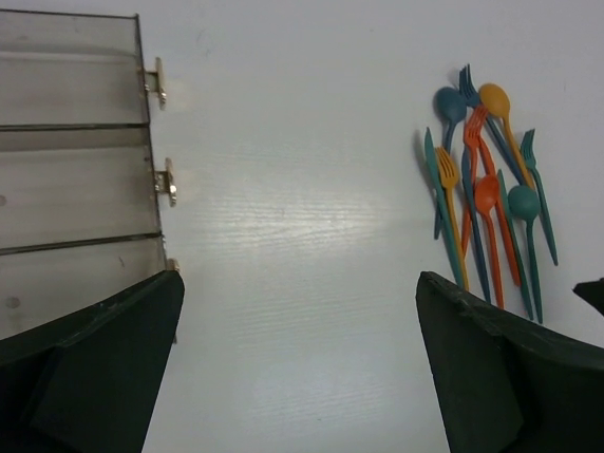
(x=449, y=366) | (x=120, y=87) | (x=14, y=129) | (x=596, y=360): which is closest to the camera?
(x=596, y=360)

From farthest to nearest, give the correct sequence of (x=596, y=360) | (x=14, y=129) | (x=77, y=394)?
(x=14, y=129)
(x=77, y=394)
(x=596, y=360)

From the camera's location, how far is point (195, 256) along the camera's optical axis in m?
0.37

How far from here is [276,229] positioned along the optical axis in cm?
39.1

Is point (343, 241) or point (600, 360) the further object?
point (343, 241)

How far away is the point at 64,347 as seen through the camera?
8.2 cm

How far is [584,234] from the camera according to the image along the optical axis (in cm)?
53.6

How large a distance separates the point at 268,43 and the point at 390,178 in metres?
0.18

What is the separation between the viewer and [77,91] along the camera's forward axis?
0.34 meters

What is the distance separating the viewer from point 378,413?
421mm

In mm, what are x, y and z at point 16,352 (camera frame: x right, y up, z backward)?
(-54, -24, -78)

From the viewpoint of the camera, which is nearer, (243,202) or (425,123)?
(243,202)

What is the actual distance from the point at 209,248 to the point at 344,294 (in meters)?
0.14

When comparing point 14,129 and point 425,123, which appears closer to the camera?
point 14,129

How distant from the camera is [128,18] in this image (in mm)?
352

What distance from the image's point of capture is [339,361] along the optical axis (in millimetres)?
408

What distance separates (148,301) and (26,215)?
260 mm

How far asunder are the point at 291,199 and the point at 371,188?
0.09 metres

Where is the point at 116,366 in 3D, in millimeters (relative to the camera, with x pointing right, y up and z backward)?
(-46, -35, -102)

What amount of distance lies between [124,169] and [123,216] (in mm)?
39

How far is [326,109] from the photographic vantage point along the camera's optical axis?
414mm

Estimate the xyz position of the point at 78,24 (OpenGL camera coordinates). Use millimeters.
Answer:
(-181, 163, -339)

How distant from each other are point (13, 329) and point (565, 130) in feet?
2.10
